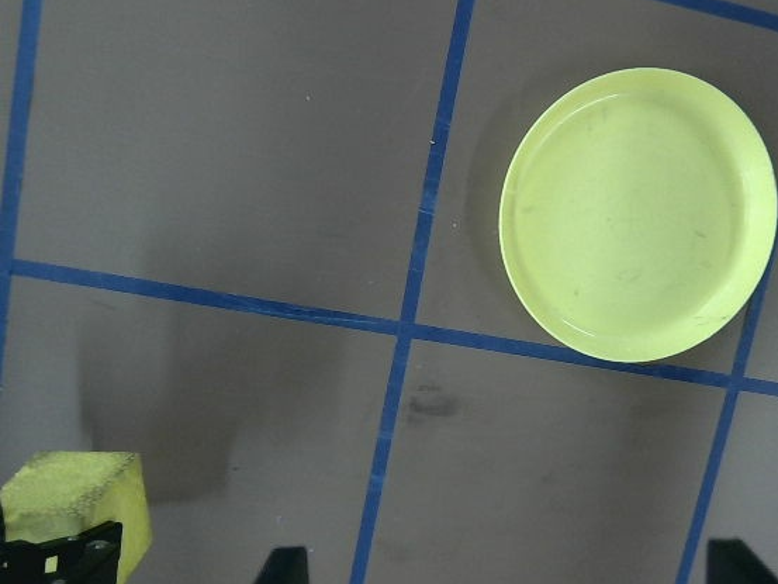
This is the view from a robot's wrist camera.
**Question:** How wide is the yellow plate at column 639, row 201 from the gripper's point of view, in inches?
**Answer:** Around 7.2 in across.

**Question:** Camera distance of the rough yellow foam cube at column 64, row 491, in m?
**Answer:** The camera is 0.325 m from the rough yellow foam cube at column 64, row 491.

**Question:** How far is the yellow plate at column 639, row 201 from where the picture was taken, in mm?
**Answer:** 426 mm, roughly.

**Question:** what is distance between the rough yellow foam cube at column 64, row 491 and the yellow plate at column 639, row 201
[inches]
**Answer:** Around 14.6 in, point to point.

